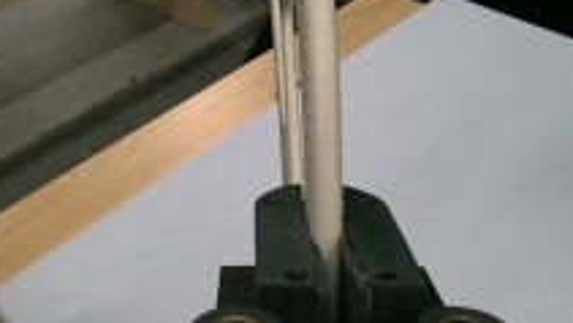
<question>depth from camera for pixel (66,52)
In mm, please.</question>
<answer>Pixel (66,52) sits about 1824 millimeters away.</answer>
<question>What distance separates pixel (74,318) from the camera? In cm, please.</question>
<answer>41.3 centimeters.</answer>
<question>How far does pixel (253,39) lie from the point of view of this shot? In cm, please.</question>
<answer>The camera is 191.6 centimeters from pixel (253,39).</answer>
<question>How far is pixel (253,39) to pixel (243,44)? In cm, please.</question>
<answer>roughly 5.3 centimeters</answer>
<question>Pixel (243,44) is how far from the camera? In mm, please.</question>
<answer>It's roughly 1880 millimeters from the lens.</answer>
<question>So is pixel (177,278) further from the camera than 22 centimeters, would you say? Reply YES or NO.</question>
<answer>YES</answer>
